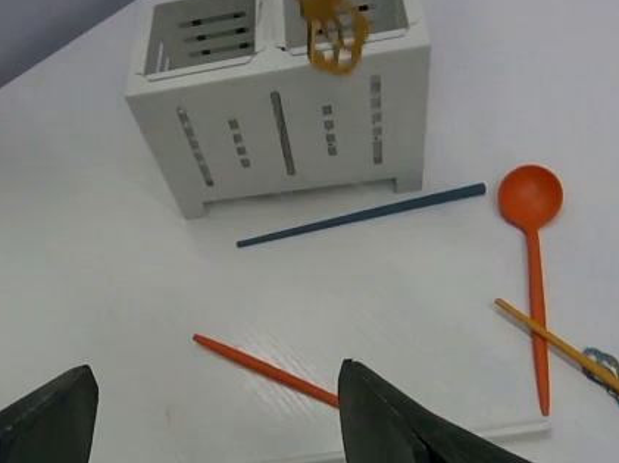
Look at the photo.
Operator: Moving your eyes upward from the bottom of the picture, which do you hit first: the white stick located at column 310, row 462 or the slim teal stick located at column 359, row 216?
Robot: the white stick
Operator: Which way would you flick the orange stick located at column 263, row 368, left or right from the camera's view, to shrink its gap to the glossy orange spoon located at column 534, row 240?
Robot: right
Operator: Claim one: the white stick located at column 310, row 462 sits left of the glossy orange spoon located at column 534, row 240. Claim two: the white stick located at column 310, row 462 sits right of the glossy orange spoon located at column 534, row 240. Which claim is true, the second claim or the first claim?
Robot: the first claim
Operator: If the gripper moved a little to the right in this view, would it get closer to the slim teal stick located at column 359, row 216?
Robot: yes
